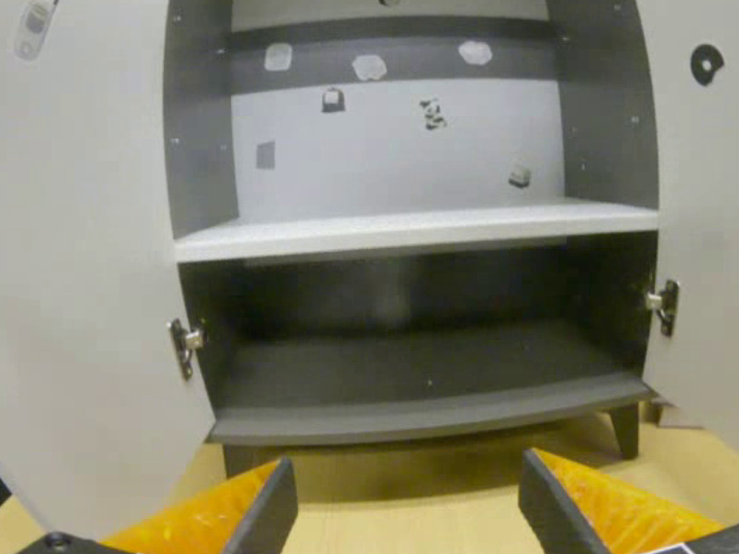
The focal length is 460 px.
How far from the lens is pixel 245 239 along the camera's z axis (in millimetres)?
353

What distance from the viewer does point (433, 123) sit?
57.9 cm

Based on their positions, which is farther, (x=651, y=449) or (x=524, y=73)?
(x=524, y=73)

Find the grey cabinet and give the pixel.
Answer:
[410,220]

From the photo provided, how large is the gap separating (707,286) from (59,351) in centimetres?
44.6

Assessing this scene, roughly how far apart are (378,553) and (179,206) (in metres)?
0.420

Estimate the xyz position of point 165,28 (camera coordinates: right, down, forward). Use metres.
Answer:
(-0.203, -0.268, 0.337)

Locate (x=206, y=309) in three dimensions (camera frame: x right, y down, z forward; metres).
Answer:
(-0.164, 0.037, 0.426)

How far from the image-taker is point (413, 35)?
54.2cm

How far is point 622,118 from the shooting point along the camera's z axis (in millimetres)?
403

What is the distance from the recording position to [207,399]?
0.388 m

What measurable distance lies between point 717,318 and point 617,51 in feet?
1.112

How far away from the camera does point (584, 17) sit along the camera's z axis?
1.406 feet

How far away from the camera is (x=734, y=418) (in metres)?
0.240

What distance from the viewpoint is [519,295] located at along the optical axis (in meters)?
0.590

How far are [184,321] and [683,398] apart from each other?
442mm

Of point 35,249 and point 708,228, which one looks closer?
point 35,249

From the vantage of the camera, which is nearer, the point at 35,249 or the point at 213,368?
the point at 35,249
